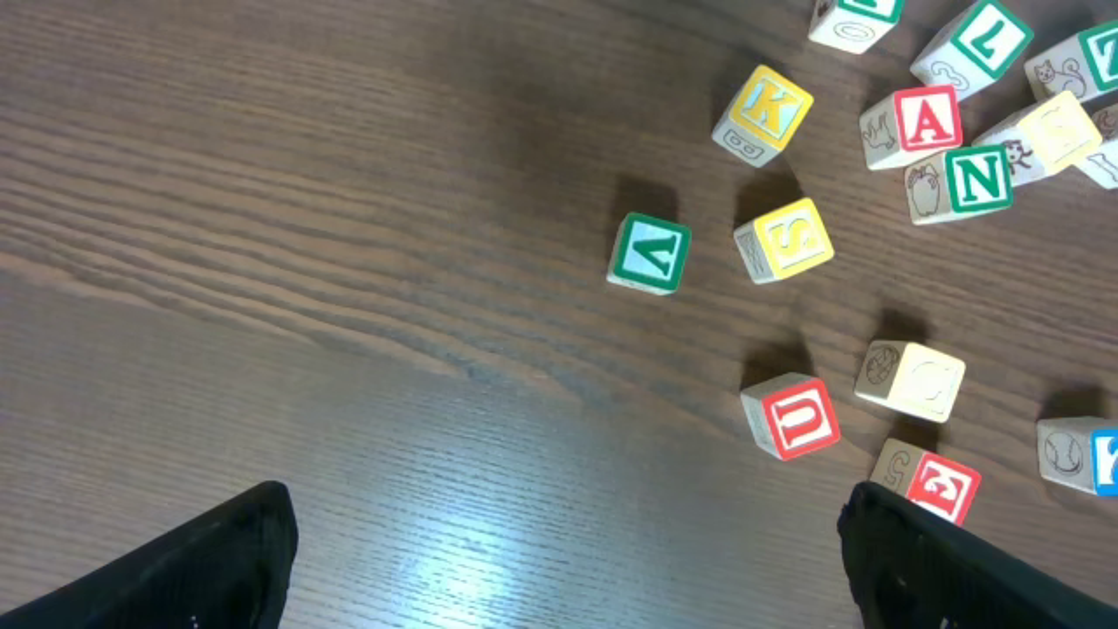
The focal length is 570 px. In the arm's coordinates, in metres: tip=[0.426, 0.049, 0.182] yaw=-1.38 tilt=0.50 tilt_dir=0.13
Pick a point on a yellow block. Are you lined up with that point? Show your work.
Yellow block: at (771, 107)
Spot straight below the gripper: (547, 400)
Offset right in the picture: about 0.101 m
Offset up in the picture: about 0.137 m
Picture right, in the arm's axes = (cos(yaw), sin(yaw)) = (cos(-1.38), sin(-1.38)) = (0.190, -0.982)
Picture up, in the arm's axes = (-sin(yaw), cos(yaw)) = (0.982, 0.190)
Move = offset right * picture right + offset up * picture up = 0.101 * (0.190, -0.982) + 0.137 * (0.982, 0.190) = (0.154, -0.073) m
Goal = tip + move = (0.426, 0.049) + (0.154, -0.073) = (0.580, -0.024) m
Distance to move = sqrt(0.154^2 + (-0.073)^2) = 0.170 m
Lined up (within 0.02 m)? 0.170 >= 0.02, so no
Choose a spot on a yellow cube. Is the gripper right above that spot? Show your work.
Yellow cube: at (1057, 128)
Spot straight below the gripper: (547, 400)
Offset right in the picture: about 0.234 m
Offset up in the picture: about 0.131 m
Picture right, in the arm's axes = (cos(yaw), sin(yaw)) = (cos(-1.38), sin(-1.38)) = (0.190, -0.982)
Picture up, in the arm's axes = (-sin(yaw), cos(yaw)) = (0.982, 0.190)
Move = offset right * picture right + offset up * picture up = 0.234 * (0.190, -0.982) + 0.131 * (0.982, 0.190) = (0.173, -0.205) m
Goal = tip + move = (0.426, 0.049) + (0.173, -0.205) = (0.599, -0.156) m
Distance to move = sqrt(0.173^2 + (-0.205)^2) = 0.268 m
Lined up (within 0.02 m)? 0.268 >= 0.02, so no
